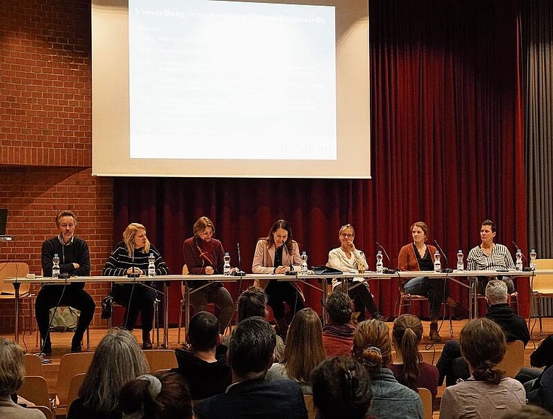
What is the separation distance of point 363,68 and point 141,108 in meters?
2.46

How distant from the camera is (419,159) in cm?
811

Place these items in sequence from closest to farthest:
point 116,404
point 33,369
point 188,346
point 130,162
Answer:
point 116,404 < point 33,369 < point 188,346 < point 130,162

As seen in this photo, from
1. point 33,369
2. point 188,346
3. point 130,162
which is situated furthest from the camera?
point 130,162

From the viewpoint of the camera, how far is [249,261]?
7664 millimetres

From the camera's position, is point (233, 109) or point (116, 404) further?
point (233, 109)

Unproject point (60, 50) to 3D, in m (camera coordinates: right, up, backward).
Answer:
(-2.26, 1.66, -7.16)

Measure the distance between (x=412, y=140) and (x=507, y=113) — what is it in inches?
49.4

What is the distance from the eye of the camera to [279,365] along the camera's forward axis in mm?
2934

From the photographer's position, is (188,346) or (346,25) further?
(346,25)

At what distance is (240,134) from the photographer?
721 centimetres

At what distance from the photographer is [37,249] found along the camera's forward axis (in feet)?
23.2

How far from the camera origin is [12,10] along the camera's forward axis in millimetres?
7004

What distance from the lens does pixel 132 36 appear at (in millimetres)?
6922

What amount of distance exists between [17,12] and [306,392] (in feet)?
18.9

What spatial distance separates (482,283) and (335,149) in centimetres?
212

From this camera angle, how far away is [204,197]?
24.7 ft

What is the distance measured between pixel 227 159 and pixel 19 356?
16.7 ft

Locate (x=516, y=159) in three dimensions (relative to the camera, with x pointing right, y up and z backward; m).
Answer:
(2.84, 0.58, -8.10)

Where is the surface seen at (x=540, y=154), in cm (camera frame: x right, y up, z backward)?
(315, 65, -816)

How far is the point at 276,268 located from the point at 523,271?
2.15 metres

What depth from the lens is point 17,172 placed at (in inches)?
280

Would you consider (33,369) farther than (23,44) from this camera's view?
No
